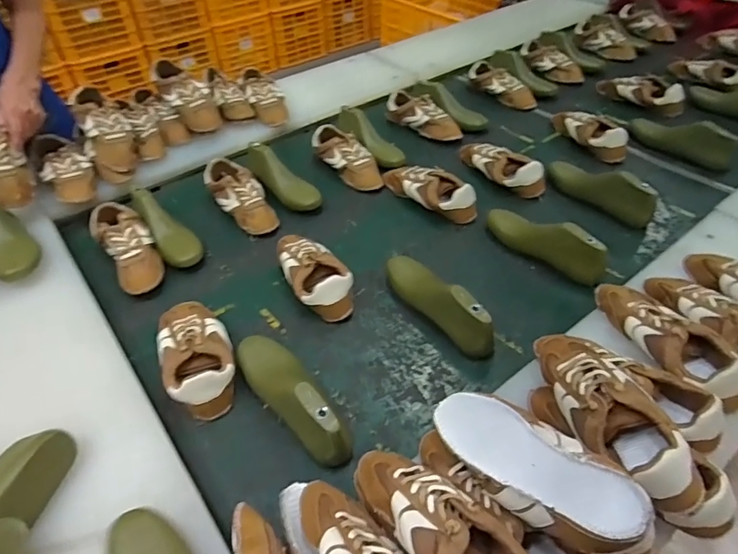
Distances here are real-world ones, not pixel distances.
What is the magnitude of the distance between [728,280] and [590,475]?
49.7cm

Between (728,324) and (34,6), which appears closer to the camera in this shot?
(728,324)

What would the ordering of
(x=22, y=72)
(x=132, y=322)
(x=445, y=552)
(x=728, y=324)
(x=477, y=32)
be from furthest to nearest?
1. (x=477, y=32)
2. (x=22, y=72)
3. (x=132, y=322)
4. (x=728, y=324)
5. (x=445, y=552)

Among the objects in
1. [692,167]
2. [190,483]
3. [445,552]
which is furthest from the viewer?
[692,167]

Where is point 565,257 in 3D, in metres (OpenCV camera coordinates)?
(0.350, -0.034, 0.864)

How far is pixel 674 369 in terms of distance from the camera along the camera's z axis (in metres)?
0.631

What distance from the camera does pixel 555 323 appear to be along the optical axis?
92.0cm

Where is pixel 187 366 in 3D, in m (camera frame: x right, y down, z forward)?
(-0.266, 0.131, 0.710)

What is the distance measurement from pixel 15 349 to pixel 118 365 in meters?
0.151

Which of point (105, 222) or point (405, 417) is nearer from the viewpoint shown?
point (405, 417)

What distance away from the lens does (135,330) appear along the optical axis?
0.821 metres

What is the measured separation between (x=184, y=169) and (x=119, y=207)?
18.6 cm

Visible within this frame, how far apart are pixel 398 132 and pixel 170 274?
727 mm

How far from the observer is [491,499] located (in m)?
0.504

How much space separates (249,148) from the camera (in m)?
1.087

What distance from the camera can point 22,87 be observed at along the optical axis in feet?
3.165

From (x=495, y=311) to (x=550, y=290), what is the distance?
11.8 centimetres

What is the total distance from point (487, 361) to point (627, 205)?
502 mm

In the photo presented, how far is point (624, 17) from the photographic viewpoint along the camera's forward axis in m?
1.778

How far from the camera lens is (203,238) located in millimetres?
978

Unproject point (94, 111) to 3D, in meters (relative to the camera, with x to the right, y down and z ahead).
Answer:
(-0.585, -0.352, 1.033)

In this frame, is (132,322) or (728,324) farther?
(132,322)

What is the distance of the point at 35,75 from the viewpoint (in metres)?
0.998
